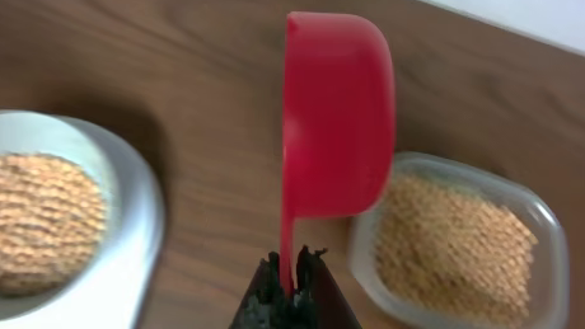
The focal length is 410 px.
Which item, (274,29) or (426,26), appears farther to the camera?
(426,26)

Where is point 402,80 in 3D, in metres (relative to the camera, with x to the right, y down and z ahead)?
(0.111, -0.085, 0.418)

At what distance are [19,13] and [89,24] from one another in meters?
0.058

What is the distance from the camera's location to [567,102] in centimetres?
46.4

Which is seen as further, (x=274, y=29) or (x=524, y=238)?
(x=274, y=29)

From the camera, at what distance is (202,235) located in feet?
1.081

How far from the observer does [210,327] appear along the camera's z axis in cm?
31.3

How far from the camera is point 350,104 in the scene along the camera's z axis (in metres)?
0.103

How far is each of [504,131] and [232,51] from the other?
0.289 m

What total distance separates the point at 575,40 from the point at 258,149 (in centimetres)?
39.3

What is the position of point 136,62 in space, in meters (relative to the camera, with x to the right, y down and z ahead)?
(-0.138, -0.090, 0.356)

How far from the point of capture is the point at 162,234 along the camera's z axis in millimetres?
310

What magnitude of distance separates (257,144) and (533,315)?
250mm

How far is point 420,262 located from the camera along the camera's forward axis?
1.020ft

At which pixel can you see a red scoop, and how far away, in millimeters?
(336,100), 102 millimeters

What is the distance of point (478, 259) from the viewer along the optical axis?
32.7 cm

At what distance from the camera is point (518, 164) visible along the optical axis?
1.385 feet

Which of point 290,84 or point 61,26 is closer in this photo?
point 290,84
